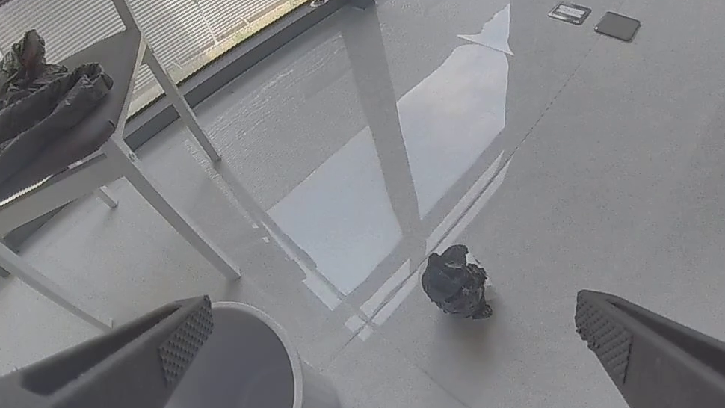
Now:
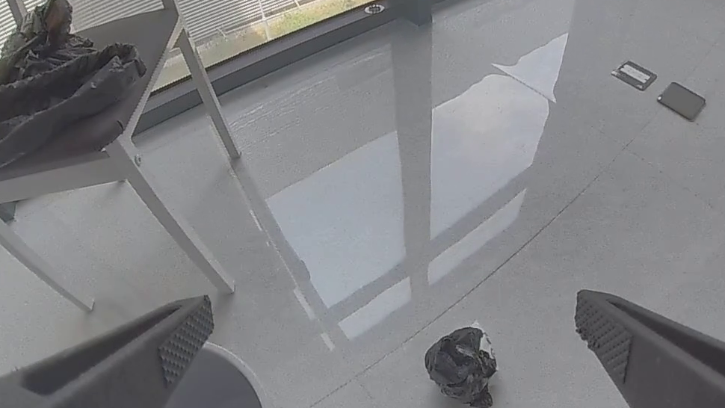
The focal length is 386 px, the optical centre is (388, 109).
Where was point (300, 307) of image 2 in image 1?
[304, 275]
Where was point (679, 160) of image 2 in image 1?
[624, 77]
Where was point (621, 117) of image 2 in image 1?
[564, 51]
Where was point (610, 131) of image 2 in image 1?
[556, 65]
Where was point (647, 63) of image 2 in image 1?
[581, 0]
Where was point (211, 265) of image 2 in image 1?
[215, 252]
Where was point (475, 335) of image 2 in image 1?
[461, 251]
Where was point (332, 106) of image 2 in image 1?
[298, 96]
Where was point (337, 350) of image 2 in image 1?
[345, 304]
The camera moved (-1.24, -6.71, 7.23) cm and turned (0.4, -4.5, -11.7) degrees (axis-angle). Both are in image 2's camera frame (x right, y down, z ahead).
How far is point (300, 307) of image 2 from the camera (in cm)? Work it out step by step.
In image 1: (304, 275)
Lens distortion: too large to triangulate
Estimated depth ≈ 65.3 cm
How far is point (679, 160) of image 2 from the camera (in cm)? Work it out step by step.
In image 1: (624, 77)
Lens distortion: too large to triangulate
Estimated depth ≈ 82.4 cm
